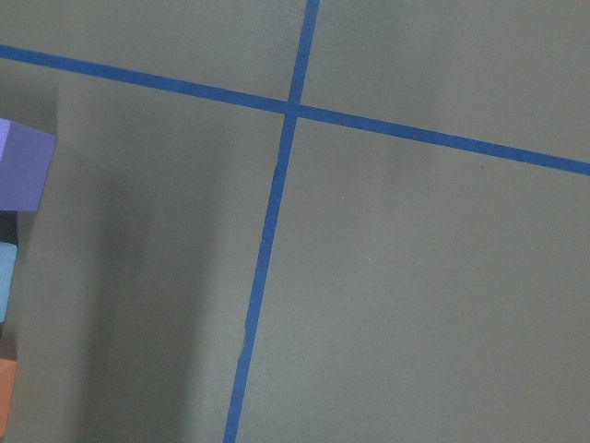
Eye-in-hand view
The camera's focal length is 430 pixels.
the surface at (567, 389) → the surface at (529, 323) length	7 cm
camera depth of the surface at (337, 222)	35 cm
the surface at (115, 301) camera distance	34 cm
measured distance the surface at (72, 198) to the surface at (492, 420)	39 cm
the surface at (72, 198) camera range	34 cm
